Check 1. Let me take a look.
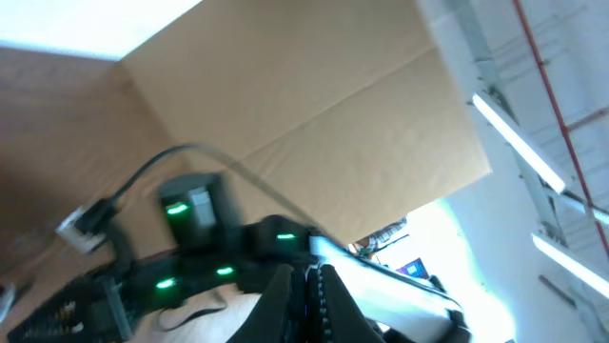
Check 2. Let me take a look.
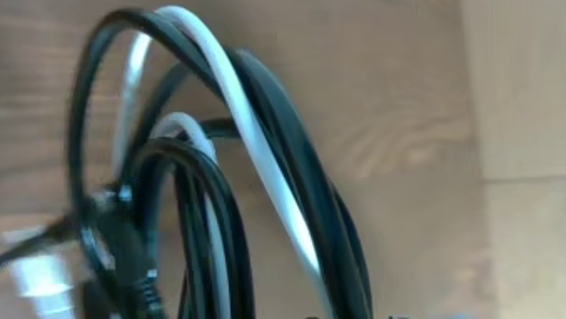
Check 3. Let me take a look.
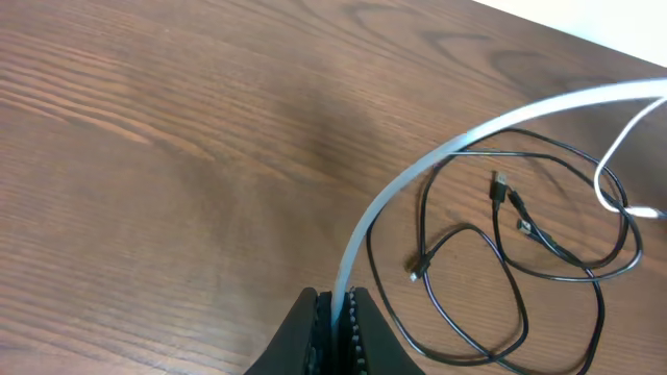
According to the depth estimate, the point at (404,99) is 40.2 cm from the camera.
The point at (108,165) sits 30.6 cm from the camera.
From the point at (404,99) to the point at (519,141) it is 15.4 cm.
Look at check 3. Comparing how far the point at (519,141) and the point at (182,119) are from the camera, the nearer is the point at (182,119).
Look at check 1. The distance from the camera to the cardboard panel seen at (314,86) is 86.1 cm.
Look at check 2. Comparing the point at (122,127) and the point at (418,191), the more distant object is the point at (418,191).
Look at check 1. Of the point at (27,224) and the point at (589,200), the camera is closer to the point at (27,224).
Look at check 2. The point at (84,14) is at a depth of 31.8 cm.
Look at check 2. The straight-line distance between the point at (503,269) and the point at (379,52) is 45.0 cm.
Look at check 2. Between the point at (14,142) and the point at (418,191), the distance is 46.8 cm.
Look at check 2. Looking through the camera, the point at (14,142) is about 28.4 cm away.
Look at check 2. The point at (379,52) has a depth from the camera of 59.5 cm.
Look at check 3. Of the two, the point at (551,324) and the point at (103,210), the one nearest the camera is the point at (103,210).
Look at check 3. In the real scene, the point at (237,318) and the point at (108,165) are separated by 18.2 cm, point to point.
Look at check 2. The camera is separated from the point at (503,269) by 83.0 cm.
